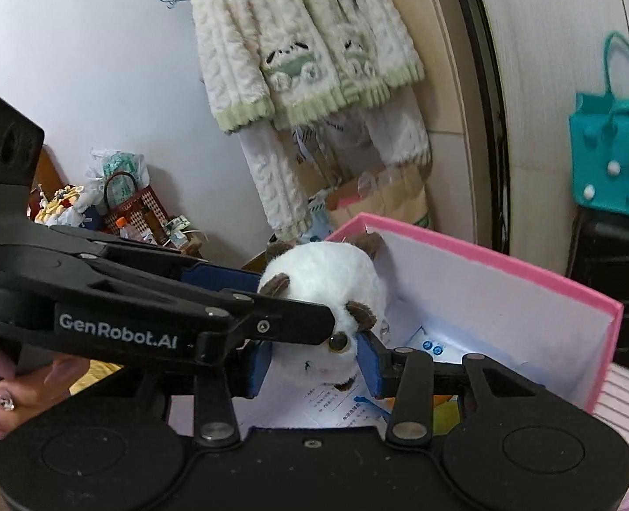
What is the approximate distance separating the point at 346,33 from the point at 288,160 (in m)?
0.380

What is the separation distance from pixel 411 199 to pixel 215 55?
27.45 inches

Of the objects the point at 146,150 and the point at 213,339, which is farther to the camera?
the point at 146,150

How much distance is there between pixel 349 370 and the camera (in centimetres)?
15.6

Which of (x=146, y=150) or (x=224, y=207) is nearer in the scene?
(x=146, y=150)

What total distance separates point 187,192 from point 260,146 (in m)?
0.629

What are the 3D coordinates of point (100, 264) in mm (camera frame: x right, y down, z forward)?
(-75, 3, 97)

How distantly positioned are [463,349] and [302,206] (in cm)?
69.8

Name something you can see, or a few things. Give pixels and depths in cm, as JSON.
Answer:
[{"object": "box", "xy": [484, 267], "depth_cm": 18.8}, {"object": "hanging fluffy cardigan", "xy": [300, 56], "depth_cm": 64.8}]

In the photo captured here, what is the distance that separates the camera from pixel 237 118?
65.0cm

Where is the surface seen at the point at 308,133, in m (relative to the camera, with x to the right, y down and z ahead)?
(-0.026, -0.516, 1.320)

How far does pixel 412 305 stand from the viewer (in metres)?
0.278

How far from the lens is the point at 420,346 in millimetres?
245

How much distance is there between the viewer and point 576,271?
0.542 m

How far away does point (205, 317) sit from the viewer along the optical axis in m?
0.085

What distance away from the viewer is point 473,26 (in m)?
0.415

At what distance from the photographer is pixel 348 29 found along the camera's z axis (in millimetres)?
697

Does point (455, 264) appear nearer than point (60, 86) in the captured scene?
Yes
